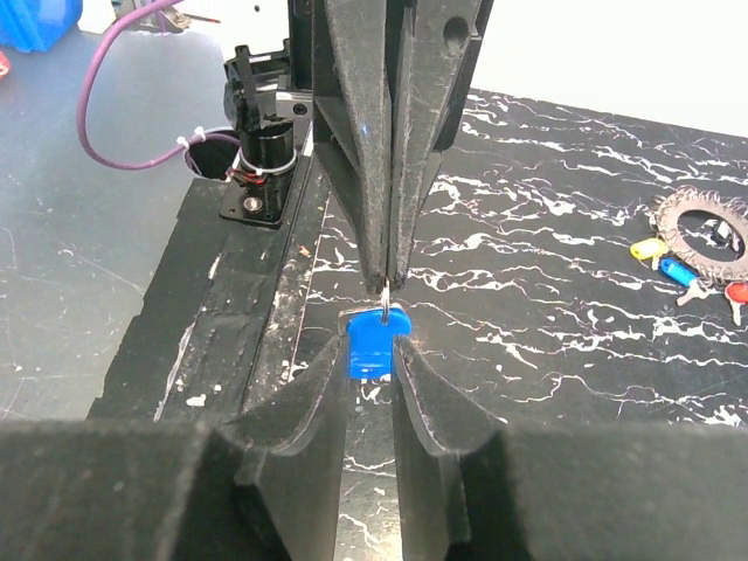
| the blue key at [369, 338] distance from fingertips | 4mm |
